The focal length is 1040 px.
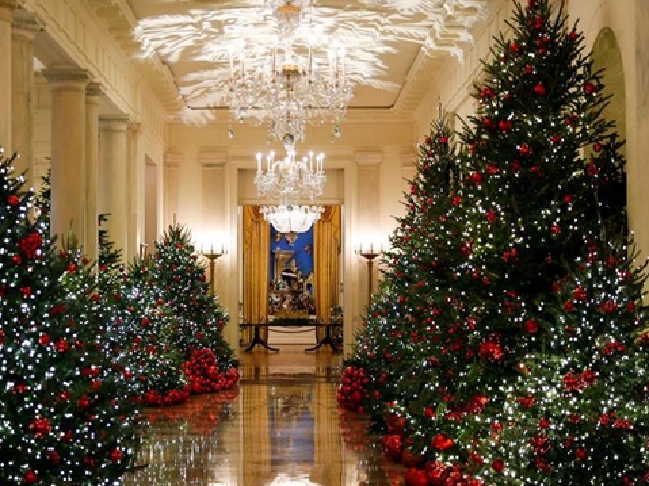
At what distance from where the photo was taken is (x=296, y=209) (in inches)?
783

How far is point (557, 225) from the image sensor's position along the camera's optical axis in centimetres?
717

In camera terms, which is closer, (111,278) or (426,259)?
(426,259)

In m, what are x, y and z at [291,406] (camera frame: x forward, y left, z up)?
(13.84, 0.43, -2.18)

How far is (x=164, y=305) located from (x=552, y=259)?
880 cm

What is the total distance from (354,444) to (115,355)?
318cm

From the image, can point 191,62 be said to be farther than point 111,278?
Yes

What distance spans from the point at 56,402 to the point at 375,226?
48.7 feet

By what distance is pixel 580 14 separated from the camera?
8828 mm

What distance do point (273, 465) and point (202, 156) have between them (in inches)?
486

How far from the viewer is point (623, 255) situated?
6811 mm

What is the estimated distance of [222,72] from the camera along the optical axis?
17.1 m

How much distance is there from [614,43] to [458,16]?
4.54 m

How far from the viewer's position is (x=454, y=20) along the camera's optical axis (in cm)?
1312

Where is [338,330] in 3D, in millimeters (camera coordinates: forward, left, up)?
(25744, -333, -2177)

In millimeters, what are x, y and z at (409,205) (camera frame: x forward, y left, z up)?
(12341, -1006, 448)

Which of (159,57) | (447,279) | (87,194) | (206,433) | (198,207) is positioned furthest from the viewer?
(198,207)

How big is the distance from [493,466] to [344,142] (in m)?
14.7

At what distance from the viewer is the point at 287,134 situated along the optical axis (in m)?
12.8

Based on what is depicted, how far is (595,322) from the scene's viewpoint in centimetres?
632

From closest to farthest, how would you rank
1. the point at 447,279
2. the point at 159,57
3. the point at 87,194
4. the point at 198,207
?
the point at 447,279 < the point at 87,194 < the point at 159,57 < the point at 198,207

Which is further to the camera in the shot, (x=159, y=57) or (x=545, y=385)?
(x=159, y=57)

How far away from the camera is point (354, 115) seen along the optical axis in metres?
20.9
